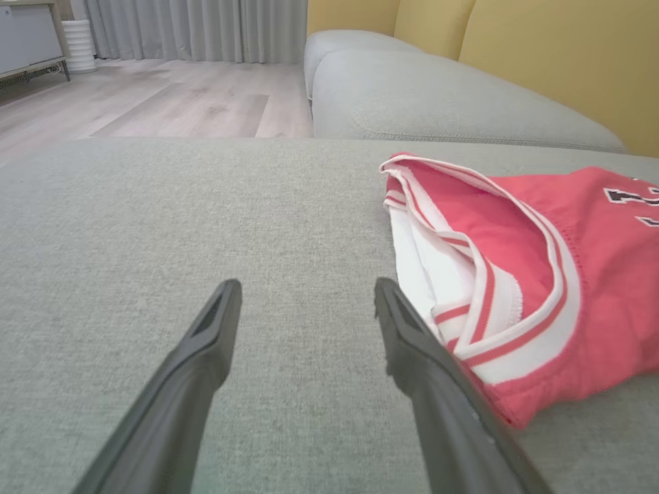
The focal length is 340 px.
1. The spot at (230, 61) nearer to the lens than the spot at (58, 57)?
A. Yes
B. No
B
2. what depth is the spot at (130, 345) at
A. 15.4 centimetres
B. 102.5 centimetres
C. 28.9 centimetres
D. 54.5 centimetres
A
3. the camera and the spot at (22, 180) less than 20 centimetres apart?
A. No
B. Yes
A
4. From the spot at (281, 456), how far is the spot at (130, 345)?
A. 8.9 centimetres
B. 2.1 centimetres
C. 1.0 centimetres
D. 4.3 centimetres
A
5. Find which of the spot at (538, 235) and the spot at (241, 43) lies farther from the camera.
A. the spot at (241, 43)
B. the spot at (538, 235)
A
6. What's the depth to the spot at (281, 456)?
A. 4.7 centimetres
B. 12.6 centimetres
C. 7.7 centimetres
D. 20.7 centimetres
B
